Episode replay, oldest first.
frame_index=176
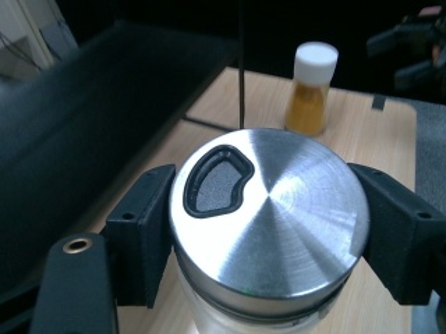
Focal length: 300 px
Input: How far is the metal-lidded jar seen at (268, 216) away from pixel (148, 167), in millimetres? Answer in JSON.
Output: {"value_mm": 497}
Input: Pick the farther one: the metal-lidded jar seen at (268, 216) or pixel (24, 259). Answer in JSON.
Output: {"value": "pixel (24, 259)"}
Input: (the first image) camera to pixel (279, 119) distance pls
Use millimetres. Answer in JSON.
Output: {"value_mm": 651}
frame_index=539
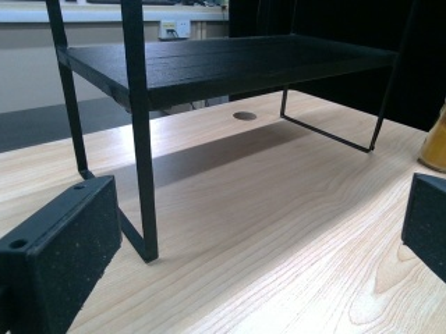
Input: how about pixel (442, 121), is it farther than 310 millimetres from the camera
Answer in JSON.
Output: {"value": true}
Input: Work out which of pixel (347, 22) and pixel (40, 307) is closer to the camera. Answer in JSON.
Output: {"value": "pixel (40, 307)"}
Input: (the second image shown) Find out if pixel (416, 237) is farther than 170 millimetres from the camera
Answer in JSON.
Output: {"value": false}
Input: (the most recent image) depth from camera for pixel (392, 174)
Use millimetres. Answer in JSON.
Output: {"value_mm": 514}
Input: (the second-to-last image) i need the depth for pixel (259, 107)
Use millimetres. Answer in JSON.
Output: {"value_mm": 679}
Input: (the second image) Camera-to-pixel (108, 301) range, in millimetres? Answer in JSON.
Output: {"value_mm": 267}
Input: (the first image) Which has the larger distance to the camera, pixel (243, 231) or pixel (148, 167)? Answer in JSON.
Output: {"value": "pixel (148, 167)"}
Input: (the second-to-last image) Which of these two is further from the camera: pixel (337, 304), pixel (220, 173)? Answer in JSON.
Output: {"value": "pixel (337, 304)"}
